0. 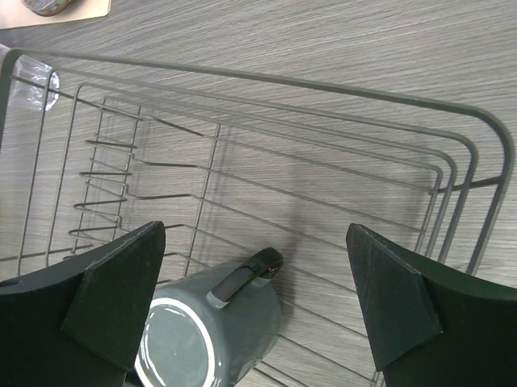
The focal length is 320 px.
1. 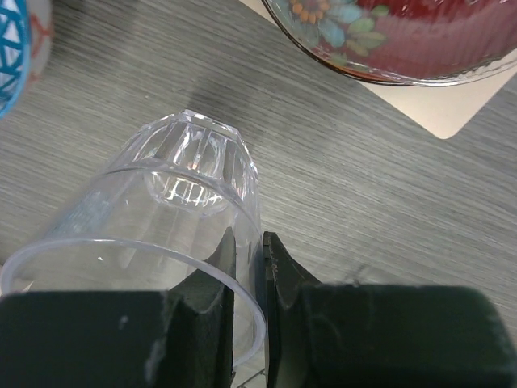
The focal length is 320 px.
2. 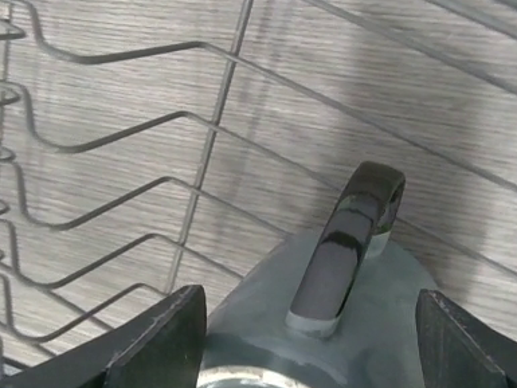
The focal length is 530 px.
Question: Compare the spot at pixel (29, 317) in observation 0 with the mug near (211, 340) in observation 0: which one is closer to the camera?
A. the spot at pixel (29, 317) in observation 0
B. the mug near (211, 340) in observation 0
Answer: A. the spot at pixel (29, 317) in observation 0

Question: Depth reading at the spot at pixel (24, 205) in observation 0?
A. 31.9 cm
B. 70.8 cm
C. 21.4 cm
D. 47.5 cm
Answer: D. 47.5 cm

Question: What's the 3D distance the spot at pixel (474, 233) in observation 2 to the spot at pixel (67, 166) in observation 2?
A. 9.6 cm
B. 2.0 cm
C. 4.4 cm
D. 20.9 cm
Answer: D. 20.9 cm

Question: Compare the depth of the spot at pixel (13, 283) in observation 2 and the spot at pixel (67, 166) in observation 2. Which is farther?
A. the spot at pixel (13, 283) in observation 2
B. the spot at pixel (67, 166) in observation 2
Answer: A. the spot at pixel (13, 283) in observation 2

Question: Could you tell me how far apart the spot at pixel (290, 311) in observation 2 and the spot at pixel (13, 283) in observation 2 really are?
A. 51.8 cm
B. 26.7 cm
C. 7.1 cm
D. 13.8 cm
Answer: B. 26.7 cm

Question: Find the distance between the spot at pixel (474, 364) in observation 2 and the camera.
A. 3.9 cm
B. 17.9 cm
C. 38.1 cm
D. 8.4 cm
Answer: D. 8.4 cm

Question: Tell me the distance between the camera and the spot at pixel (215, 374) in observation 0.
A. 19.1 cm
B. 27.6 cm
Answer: A. 19.1 cm

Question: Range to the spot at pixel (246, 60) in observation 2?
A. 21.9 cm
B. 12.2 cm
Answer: A. 21.9 cm

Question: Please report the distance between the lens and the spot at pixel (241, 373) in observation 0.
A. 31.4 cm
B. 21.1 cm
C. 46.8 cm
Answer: B. 21.1 cm

